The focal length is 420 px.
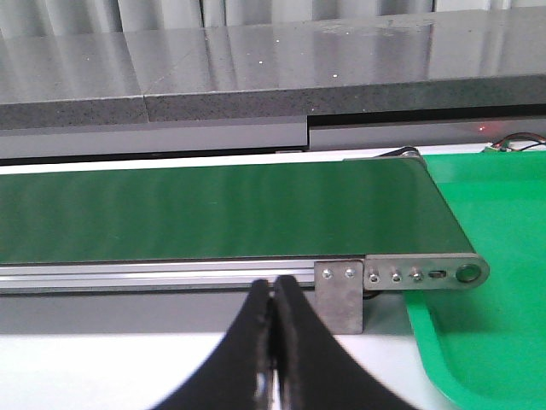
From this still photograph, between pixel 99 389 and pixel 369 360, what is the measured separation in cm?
18.9

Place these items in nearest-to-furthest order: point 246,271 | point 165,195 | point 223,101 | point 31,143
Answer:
1. point 246,271
2. point 165,195
3. point 223,101
4. point 31,143

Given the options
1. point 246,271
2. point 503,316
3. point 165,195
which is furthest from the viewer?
point 165,195

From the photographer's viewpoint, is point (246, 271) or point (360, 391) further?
point (246, 271)

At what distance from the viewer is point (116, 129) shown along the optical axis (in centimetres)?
60.4

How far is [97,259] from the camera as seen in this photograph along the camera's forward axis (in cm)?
30.5

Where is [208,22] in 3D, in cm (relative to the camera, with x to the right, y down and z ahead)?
(-15.8, -44.2, 108.4)

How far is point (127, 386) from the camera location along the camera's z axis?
0.293m

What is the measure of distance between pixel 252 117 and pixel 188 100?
0.090 m

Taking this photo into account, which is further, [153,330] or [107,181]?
[107,181]

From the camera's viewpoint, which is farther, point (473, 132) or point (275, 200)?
point (473, 132)

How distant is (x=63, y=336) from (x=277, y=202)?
202 millimetres

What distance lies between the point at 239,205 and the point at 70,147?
0.382 m

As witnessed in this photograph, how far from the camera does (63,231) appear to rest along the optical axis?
34.1 cm

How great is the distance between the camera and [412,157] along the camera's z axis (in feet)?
1.352

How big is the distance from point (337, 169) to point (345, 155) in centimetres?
19.7

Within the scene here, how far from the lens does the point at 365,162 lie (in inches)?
16.15

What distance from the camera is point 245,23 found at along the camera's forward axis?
43.04 inches

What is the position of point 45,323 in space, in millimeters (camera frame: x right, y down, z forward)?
(-186, 106, 351)

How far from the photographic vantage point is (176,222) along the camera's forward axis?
0.340 m

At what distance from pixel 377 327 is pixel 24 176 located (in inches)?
14.68

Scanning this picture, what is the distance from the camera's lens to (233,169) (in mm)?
417

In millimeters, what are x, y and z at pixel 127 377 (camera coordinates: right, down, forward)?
(-101, 129, 300)
